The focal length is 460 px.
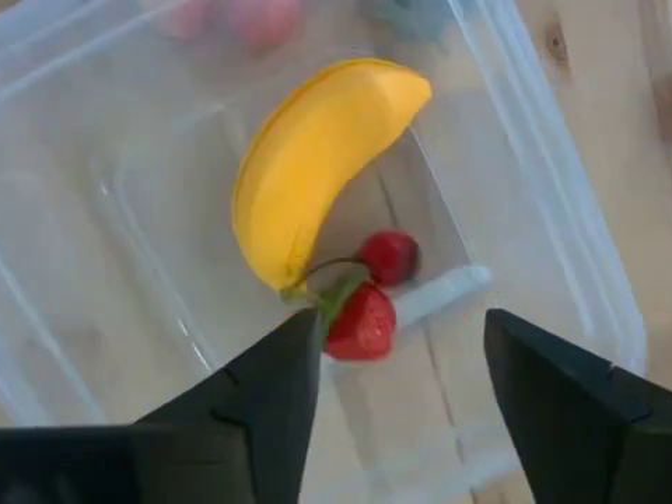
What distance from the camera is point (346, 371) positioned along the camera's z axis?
0.199m

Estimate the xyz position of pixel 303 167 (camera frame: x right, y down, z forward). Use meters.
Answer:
(-0.011, -0.028, 0.153)

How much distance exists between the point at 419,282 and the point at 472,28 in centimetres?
10.4

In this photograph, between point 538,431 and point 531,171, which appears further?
point 531,171

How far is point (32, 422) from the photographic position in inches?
8.16

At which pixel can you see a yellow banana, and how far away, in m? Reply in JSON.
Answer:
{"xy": [325, 160], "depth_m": 0.153}

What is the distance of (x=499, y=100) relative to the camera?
0.586ft

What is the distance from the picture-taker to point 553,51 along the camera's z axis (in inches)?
6.89

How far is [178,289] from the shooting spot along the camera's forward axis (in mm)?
197

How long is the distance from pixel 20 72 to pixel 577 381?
0.709 feet

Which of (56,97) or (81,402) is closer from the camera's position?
(56,97)

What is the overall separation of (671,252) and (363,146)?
0.144 meters

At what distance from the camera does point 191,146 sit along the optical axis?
7.35 inches

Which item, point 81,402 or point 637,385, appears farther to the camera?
point 81,402

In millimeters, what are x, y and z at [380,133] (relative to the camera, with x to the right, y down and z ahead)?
(15, -40, 154)

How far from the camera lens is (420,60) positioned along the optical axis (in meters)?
0.177

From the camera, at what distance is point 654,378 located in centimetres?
19.4

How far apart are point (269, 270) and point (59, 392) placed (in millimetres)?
117
